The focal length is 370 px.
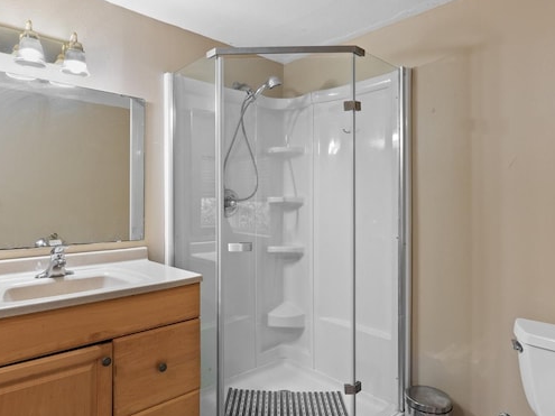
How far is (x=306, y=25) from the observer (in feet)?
7.26

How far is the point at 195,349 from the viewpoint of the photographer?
5.02ft

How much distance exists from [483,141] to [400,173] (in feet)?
1.35

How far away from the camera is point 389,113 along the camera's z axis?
6.90ft

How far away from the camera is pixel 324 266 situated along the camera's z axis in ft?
7.10

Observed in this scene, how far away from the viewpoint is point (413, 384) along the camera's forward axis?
2.11 meters

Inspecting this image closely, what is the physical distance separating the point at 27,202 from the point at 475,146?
210 centimetres

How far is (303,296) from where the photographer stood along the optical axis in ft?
7.03

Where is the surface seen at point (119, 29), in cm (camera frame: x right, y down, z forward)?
(-82, -92, 189)

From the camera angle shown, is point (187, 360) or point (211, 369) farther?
point (211, 369)

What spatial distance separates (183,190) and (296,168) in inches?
24.9

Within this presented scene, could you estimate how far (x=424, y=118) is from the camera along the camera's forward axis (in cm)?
206

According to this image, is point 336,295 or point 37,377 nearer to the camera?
point 37,377

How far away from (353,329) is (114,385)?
1180 mm

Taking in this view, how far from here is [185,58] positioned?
218cm

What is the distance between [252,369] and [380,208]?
3.74 feet

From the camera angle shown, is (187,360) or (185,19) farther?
(185,19)

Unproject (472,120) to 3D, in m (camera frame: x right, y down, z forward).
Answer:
(0.95, -0.43, 1.88)

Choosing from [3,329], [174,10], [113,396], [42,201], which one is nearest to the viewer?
[3,329]

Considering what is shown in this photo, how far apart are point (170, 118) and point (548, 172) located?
183cm

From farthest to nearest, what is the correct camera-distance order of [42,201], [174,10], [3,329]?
[174,10], [42,201], [3,329]

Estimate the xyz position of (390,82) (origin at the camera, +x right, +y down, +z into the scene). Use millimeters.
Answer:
(615, -687, 2082)

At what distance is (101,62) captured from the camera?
1.83 metres
